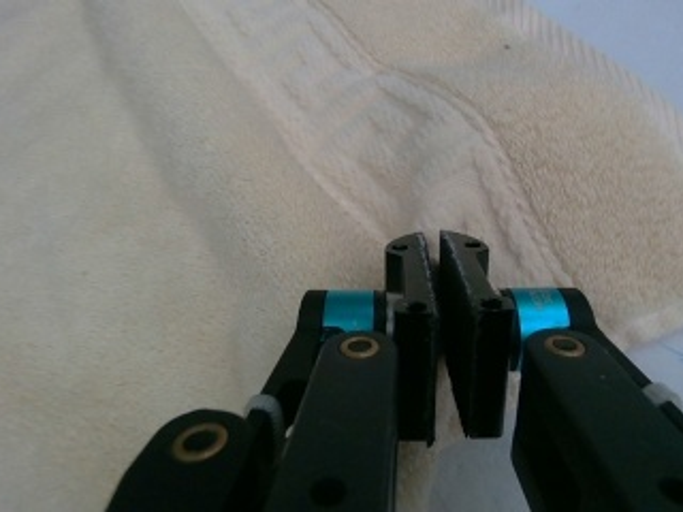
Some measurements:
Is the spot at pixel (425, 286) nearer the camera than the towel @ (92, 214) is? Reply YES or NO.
YES

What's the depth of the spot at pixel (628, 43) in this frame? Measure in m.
0.136 m

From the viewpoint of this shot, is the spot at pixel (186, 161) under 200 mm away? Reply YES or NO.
YES

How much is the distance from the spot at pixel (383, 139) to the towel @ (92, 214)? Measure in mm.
91 mm

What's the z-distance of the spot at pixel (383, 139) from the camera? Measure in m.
0.125 m

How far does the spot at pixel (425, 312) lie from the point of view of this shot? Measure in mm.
76 mm

